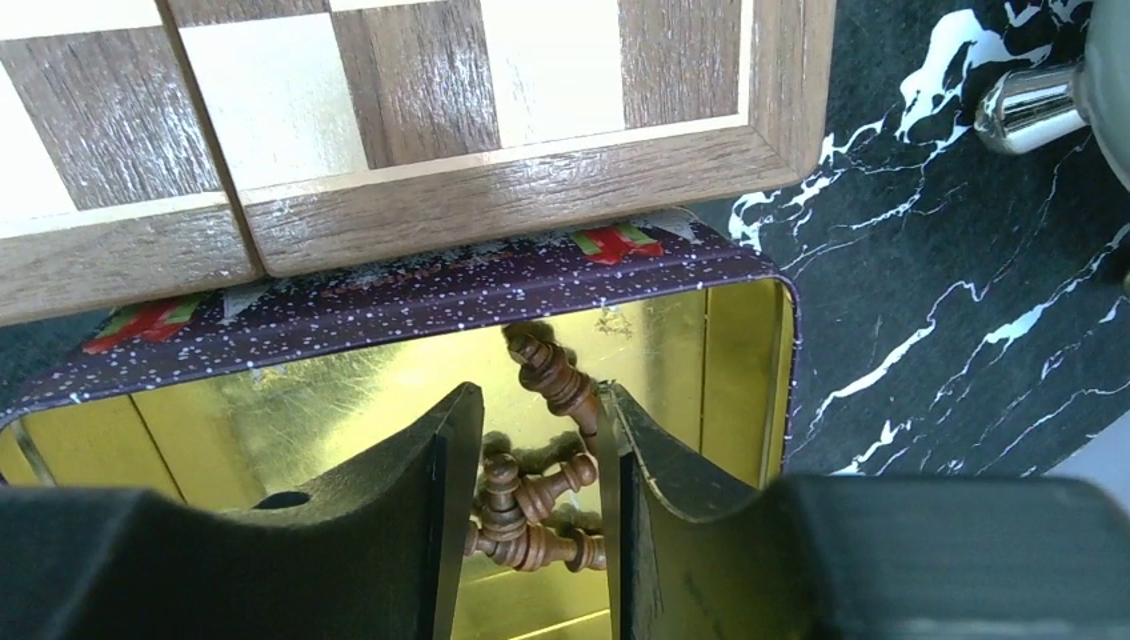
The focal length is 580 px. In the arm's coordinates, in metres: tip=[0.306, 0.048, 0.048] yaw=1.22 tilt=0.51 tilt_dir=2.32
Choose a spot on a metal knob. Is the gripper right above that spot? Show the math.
Metal knob: at (1029, 114)
Spot straight below the gripper: (520, 359)
Gap right in the image: about 0.157 m
Gap up in the image: about 0.066 m
Image right, in the arm's axes = (cos(yaw), sin(yaw)) = (cos(1.22), sin(1.22)) = (0.344, 0.939)
Image up, in the arm's axes = (-sin(yaw), cos(yaw)) = (-0.939, 0.344)
Move = gap right * image right + gap up * image up = 0.157 * (0.344, 0.939) + 0.066 * (-0.939, 0.344) = (-0.008, 0.170) m
Target = tip + move = (0.306, 0.048) + (-0.008, 0.170) = (0.298, 0.218) m
Length of the move = sqrt((-0.008)^2 + 0.170^2) = 0.170 m
Lined up (within 0.02 m)? 0.170 >= 0.02, so no
